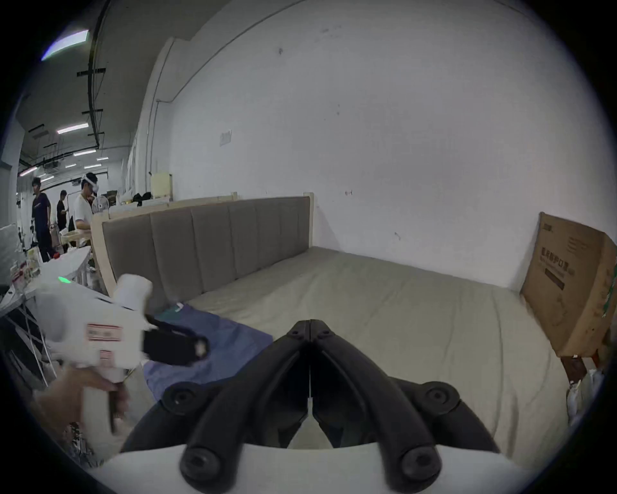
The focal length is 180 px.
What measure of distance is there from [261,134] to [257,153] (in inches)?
6.51

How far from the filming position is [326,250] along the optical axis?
47.95 inches

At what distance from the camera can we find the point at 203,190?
2025mm

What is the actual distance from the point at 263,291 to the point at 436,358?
0.640m

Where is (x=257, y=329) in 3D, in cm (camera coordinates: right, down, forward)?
(-14.9, 24.1, 49.0)

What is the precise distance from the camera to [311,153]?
114.3 centimetres

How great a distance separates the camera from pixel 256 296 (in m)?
0.657

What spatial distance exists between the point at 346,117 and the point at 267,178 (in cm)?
77.2

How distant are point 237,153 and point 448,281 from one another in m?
1.942

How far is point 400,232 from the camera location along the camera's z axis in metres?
0.970

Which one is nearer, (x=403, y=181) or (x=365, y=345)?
(x=365, y=345)

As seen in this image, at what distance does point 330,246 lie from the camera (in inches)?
49.08

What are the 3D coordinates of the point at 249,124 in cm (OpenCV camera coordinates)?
(-54.3, -112.4, 137.2)

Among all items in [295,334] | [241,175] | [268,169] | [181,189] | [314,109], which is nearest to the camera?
[295,334]

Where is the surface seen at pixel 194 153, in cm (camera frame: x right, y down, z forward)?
(-160.2, -131.5, 201.7)

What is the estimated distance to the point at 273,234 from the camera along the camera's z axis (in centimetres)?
93.7

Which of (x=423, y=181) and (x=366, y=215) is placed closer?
(x=423, y=181)

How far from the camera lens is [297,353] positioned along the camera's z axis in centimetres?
7.6

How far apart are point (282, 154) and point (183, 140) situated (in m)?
2.286

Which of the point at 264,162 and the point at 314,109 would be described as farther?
the point at 264,162

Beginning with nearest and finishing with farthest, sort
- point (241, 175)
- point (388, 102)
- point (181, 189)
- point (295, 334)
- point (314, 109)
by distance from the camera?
point (295, 334)
point (388, 102)
point (314, 109)
point (241, 175)
point (181, 189)

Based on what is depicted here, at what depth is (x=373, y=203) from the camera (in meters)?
1.019

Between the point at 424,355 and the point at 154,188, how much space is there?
4.058m
